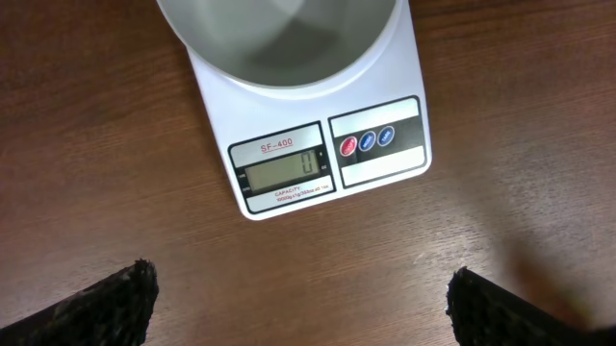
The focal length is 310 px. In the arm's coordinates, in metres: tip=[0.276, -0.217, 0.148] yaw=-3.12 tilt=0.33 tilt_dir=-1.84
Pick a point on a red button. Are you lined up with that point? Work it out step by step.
Red button: at (349, 143)
Spot straight below the gripper: (288, 192)
Offset right in the image ≈ 0.045 m
Offset up in the image ≈ 0.036 m
Image right, in the arm's axes = (cos(yaw), sin(yaw)) = (cos(-3.12), sin(-3.12)) = (-1.000, -0.022)
Image up, in the arm's axes = (-sin(yaw), cos(yaw)) = (0.022, -1.000)
Move = offset right × image right + offset up × image up = 0.045 × (-1.000, -0.022) + 0.036 × (0.022, -1.000) = (-0.044, -0.037) m
Target = tip + move = (0.276, -0.217) + (-0.044, -0.037) = (0.232, -0.254) m
Length of the move = √((-0.044)² + (-0.037)²) = 0.057 m
Lined up (within 0.02 m)? 0.057 ≥ 0.02, so no
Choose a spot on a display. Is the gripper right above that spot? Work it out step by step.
Display: at (268, 174)
Spot straight below the gripper: (288, 192)
Offset right in the image ≈ -0.015 m
Offset up in the image ≈ 0.013 m
Image right, in the arm's axes = (cos(yaw), sin(yaw)) = (cos(-3.12), sin(-3.12)) = (-1.000, -0.022)
Image up, in the arm's axes = (-sin(yaw), cos(yaw)) = (0.022, -1.000)
Move = offset right × image right + offset up × image up = -0.015 × (-1.000, -0.022) + 0.013 × (0.022, -1.000) = (0.015, -0.013) m
Target = tip + move = (0.276, -0.217) + (0.015, -0.013) = (0.291, -0.230) m
Length of the move = √(0.015² + (-0.013)²) = 0.01985 m
Lined up (within 0.02 m)? 0.01985 < 0.02, so yes
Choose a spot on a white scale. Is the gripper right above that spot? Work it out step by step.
White scale: at (325, 147)
Spot straight below the gripper: (288, 192)
Offset right in the image ≈ 0.027 m
Offset up in the image ≈ 0.033 m
Image right, in the arm's axes = (cos(yaw), sin(yaw)) = (cos(-3.12), sin(-3.12)) = (-1.000, -0.022)
Image up, in the arm's axes = (-sin(yaw), cos(yaw)) = (0.022, -1.000)
Move = offset right × image right + offset up × image up = 0.027 × (-1.000, -0.022) + 0.033 × (0.022, -1.000) = (-0.026, -0.034) m
Target = tip + move = (0.276, -0.217) + (-0.026, -0.034) = (0.250, -0.251) m
Length of the move = √((-0.026)² + (-0.034)²) = 0.043 m
Lined up (within 0.02 m)? 0.043 ≥ 0.02, so no
